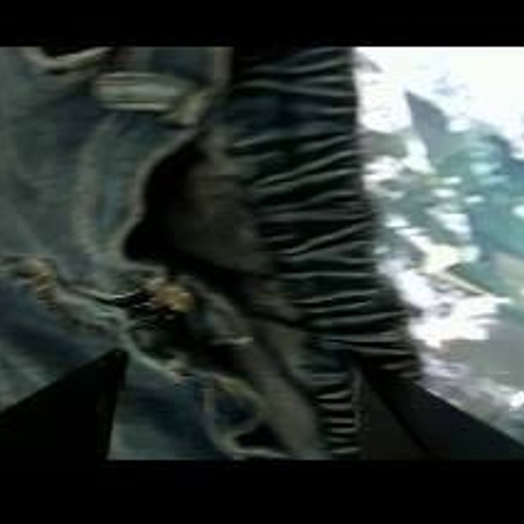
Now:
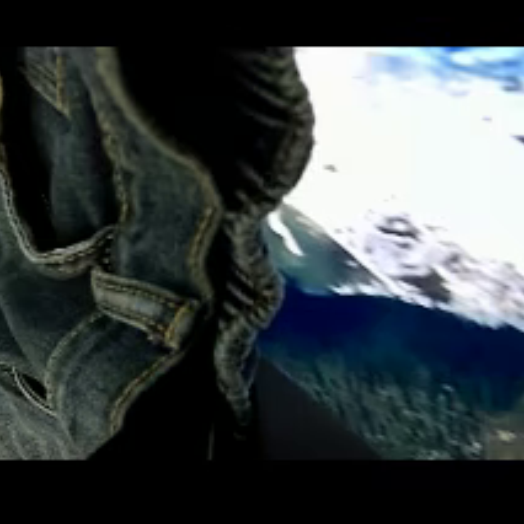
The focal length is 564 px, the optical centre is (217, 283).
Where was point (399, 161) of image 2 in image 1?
out of view
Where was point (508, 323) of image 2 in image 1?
out of view
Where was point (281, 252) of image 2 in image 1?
out of view
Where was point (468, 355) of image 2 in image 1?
out of view
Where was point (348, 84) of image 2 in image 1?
out of view
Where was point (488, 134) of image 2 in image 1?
out of view
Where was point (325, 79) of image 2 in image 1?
out of view
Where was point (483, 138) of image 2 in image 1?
out of view
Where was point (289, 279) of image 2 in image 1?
out of view
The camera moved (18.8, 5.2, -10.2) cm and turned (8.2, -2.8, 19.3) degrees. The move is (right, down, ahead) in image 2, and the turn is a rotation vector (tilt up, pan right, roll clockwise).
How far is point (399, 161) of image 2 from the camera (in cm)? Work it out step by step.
Match in image 1: out of view, so can't triangulate
Depth ≈ 19.2 cm
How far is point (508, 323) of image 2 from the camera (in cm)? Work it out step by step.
Match in image 1: out of view, so can't triangulate
Depth ≈ 20.3 cm
